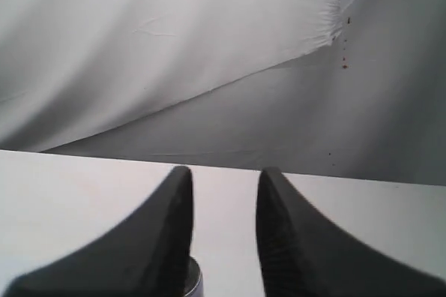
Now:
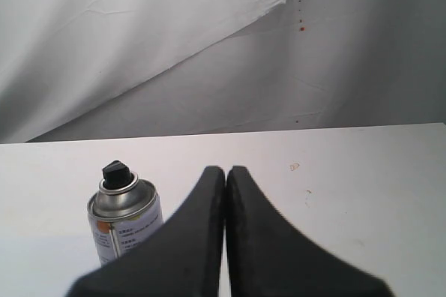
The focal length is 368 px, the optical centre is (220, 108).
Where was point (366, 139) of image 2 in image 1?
[398, 201]
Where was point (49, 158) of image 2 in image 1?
[94, 177]
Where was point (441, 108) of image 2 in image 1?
out of view
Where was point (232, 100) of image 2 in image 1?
[266, 127]
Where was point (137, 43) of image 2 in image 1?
[181, 65]
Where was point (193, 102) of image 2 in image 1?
[228, 124]
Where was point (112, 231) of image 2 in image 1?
out of view
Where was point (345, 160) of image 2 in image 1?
[376, 223]
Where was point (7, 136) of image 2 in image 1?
[53, 135]
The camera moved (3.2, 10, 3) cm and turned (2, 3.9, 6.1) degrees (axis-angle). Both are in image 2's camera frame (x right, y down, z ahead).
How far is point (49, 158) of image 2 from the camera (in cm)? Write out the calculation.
In image 1: (94, 177)
Lens distortion: small
Corrected for the turn = (94, 177) rotated by (-2, -3.9, -6.1) degrees = (73, 207)
Disparity in y = 207 − 158 = 49 px
Pixels from centre = 207 − 108 = 99 px
Depth = (focal length × move down − pixels from centre × move ahead) ÷ disparity = (368 × 10 − 99 × 3) ÷ 49 = (3680 − 297) ÷ 49 = 3383 ÷ 49 = 69.0 cm
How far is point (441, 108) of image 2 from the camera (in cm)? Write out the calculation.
In image 1: out of view, so can't triangulate
Estimated depth ≈ 99.1 cm
